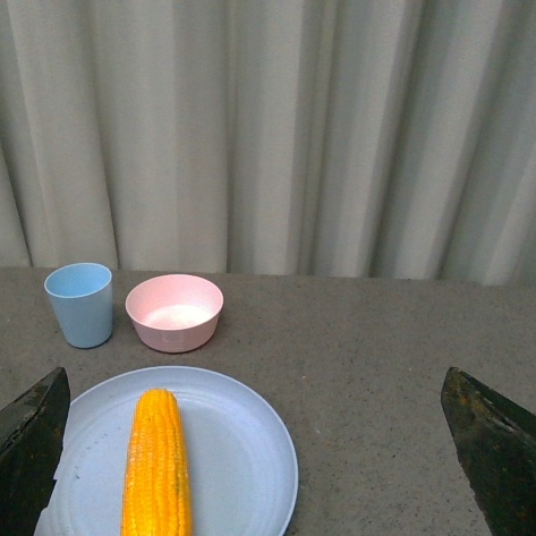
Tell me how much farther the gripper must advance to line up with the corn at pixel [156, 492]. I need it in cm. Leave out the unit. 12.8
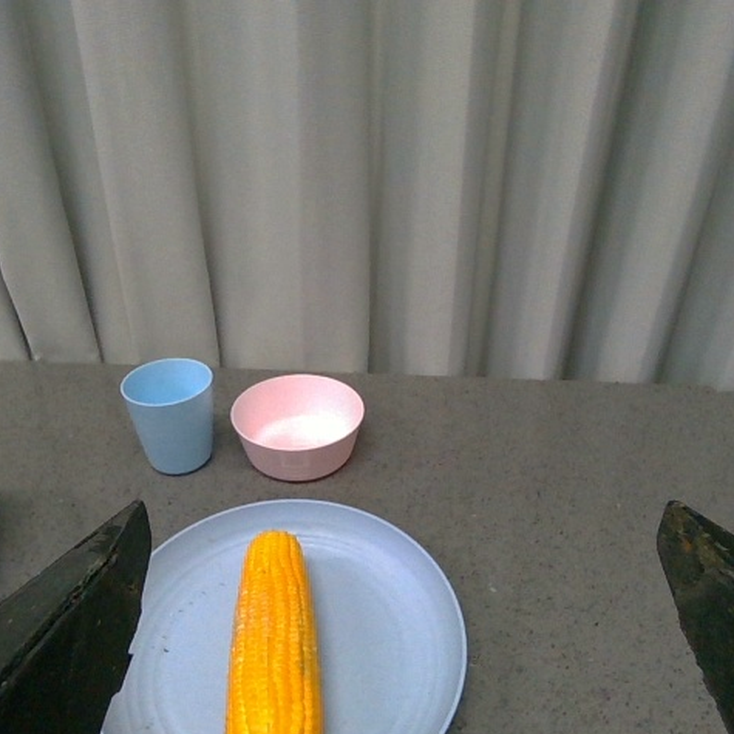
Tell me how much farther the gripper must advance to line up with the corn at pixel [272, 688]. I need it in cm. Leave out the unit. 11.9
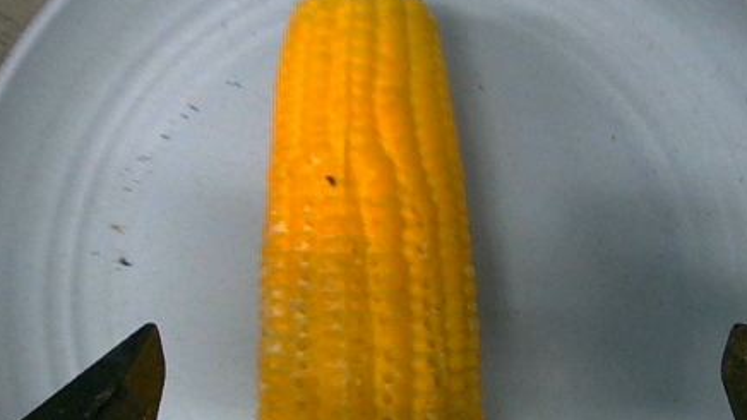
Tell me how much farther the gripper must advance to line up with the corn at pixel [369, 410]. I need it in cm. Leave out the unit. 1.6
